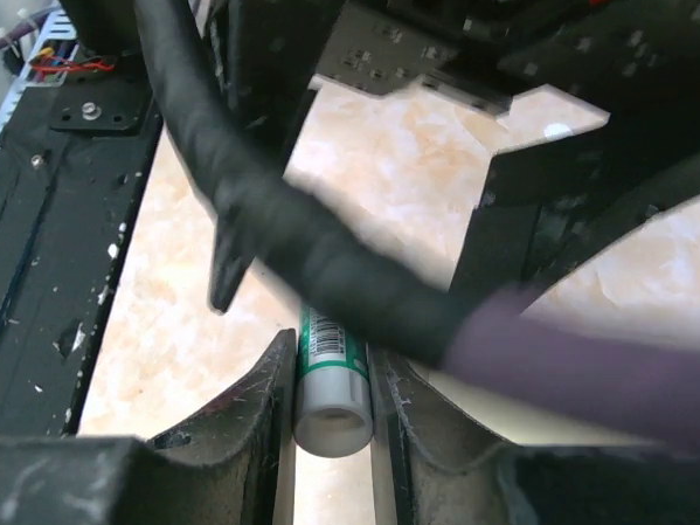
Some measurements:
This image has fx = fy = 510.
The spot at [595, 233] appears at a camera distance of 13.9 cm.
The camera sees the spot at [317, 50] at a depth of 9.8 cm.
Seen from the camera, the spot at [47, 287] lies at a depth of 32.5 cm.
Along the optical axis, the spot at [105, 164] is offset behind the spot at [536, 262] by 22.2 cm.
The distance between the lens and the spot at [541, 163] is 15.8 cm.
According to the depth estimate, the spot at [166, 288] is 32.4 cm from the camera.
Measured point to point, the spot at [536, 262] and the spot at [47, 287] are 30.7 cm apart.
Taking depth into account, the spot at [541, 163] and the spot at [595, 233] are 3.1 cm apart.
